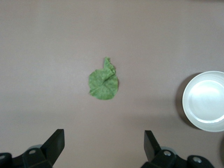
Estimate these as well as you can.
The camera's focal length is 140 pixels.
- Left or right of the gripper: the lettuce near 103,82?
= left
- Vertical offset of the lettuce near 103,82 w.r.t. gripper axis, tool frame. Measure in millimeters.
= 46 up
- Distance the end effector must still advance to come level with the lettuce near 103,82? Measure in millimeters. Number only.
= 313
